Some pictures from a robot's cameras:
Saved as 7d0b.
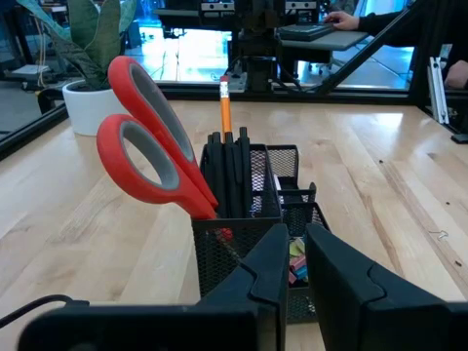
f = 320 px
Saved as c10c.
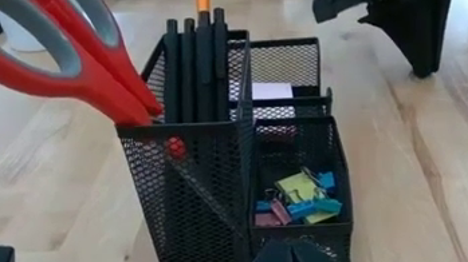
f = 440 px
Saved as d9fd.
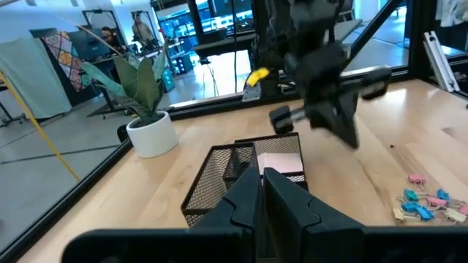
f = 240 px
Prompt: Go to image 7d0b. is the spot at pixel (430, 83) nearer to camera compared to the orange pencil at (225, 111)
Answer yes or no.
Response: No.

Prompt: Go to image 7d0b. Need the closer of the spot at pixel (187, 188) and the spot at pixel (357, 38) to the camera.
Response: The spot at pixel (187, 188).

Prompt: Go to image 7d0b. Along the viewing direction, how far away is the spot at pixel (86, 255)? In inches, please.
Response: 12.2 inches.

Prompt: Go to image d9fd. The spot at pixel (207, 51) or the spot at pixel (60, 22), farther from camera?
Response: The spot at pixel (60, 22).

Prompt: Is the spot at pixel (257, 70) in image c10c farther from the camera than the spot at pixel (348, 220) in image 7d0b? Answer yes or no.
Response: Yes.

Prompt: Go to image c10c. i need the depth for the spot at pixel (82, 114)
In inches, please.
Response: 16.4 inches.

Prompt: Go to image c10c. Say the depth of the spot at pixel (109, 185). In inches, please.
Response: 12.7 inches.

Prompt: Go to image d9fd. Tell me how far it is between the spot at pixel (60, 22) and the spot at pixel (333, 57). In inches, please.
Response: 222.4 inches.

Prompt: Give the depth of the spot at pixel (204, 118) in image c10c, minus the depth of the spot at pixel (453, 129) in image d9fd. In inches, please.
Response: -4.9 inches.

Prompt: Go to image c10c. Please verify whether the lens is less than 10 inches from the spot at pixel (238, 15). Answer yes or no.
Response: No.

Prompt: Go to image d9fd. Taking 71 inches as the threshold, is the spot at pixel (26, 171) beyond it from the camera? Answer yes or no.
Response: Yes.

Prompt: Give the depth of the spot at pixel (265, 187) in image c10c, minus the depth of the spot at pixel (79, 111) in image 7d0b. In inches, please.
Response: -9.6 inches.

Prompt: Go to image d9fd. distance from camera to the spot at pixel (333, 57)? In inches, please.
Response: 12.5 inches.

